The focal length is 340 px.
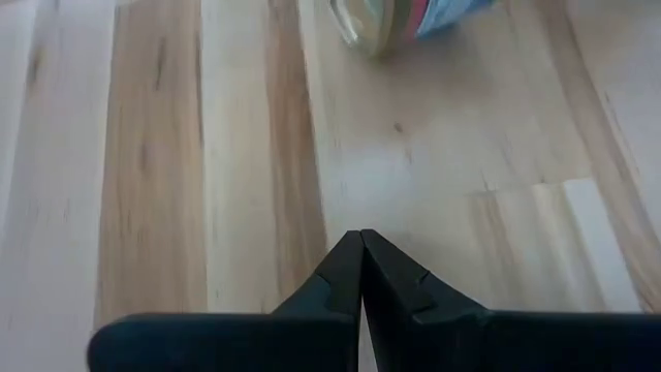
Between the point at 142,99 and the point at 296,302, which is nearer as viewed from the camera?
the point at 296,302

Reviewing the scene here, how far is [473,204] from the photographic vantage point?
4.29 inches

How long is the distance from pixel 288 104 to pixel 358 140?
31mm

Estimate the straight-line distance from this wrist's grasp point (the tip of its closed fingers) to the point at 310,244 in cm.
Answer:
1.8

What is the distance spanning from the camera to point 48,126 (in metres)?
0.143

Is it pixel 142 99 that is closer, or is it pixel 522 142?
pixel 522 142

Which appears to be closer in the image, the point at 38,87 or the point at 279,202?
the point at 279,202

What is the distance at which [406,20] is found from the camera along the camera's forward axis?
0.339 feet

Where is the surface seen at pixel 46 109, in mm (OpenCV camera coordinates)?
(-126, -35, 145)

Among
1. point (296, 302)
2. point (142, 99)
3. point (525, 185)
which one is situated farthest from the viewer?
point (142, 99)

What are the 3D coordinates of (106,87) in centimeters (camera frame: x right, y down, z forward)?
(-9.8, -4.4, 14.3)

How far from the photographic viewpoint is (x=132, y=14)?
0.151 m

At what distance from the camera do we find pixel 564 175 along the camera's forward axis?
0.107 meters

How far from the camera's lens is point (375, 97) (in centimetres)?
12.3

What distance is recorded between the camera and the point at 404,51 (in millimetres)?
126

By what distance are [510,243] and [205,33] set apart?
5.67 inches

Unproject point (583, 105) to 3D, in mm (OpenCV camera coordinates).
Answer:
(84, -28, 111)

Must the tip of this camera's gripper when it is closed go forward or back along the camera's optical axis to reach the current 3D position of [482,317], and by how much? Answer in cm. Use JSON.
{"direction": "back", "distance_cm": 7.2}

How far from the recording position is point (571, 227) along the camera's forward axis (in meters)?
0.103

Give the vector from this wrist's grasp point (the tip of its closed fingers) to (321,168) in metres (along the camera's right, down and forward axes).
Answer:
(-0.014, -0.026, 0.010)

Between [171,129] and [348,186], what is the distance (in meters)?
0.075

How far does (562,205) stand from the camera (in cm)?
10.5

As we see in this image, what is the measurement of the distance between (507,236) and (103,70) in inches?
6.88

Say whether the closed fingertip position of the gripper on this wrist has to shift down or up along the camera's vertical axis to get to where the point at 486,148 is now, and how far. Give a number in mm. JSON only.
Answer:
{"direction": "up", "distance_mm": 33}

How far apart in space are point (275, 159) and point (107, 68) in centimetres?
9.2

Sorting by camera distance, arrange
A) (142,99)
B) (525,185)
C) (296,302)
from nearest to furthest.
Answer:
(296,302) < (525,185) < (142,99)

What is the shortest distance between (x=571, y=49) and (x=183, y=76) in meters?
0.148
